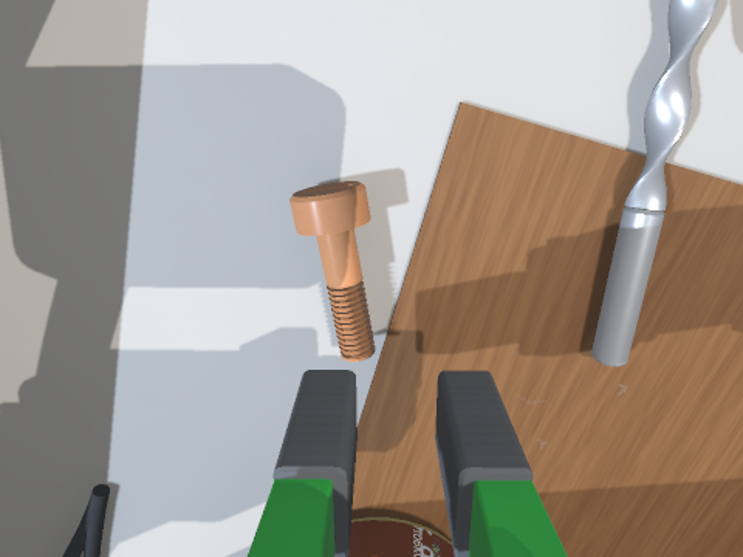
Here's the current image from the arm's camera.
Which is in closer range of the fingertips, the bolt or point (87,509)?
The bolt.
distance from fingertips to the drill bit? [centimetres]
Approximately 6.4 centimeters.
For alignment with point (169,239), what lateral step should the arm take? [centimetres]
5.0 centimeters to the left.
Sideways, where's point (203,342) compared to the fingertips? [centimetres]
4.6 centimeters to the left.
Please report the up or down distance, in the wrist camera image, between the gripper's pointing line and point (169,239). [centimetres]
2.4 centimeters up.
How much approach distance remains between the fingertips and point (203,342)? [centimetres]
Approximately 3.0 centimeters.
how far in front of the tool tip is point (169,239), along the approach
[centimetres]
Approximately 2.9 centimeters.
